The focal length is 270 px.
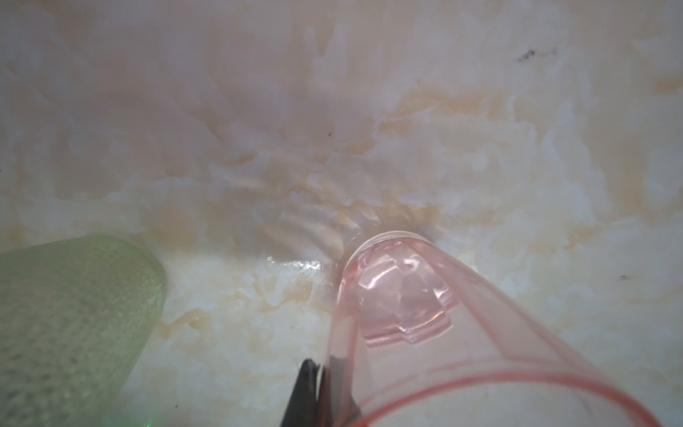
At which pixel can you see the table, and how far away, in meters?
[362, 105], 0.127 meters

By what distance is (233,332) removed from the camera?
0.15 m

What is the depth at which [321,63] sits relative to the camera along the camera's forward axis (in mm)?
120

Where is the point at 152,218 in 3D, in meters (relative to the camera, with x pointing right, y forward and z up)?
(-0.096, 0.130, -0.002)

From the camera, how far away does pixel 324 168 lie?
0.13 meters

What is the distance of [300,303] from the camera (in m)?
0.15

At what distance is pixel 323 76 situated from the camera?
0.12 meters

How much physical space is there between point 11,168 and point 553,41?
25.6cm

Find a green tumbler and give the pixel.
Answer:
(41,335)

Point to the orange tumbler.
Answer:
(488, 314)

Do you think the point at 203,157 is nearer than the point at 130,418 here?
Yes

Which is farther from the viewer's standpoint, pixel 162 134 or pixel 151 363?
pixel 151 363

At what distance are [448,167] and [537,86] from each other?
50 mm

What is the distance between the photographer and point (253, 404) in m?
0.16

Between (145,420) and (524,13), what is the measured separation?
291 millimetres

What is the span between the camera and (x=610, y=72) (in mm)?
134

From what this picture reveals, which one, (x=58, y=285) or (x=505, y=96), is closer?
(x=58, y=285)

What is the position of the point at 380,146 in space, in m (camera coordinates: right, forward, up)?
(0.018, 0.132, 0.030)

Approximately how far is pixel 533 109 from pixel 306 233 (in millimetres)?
121

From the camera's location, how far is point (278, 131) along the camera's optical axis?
0.13 m
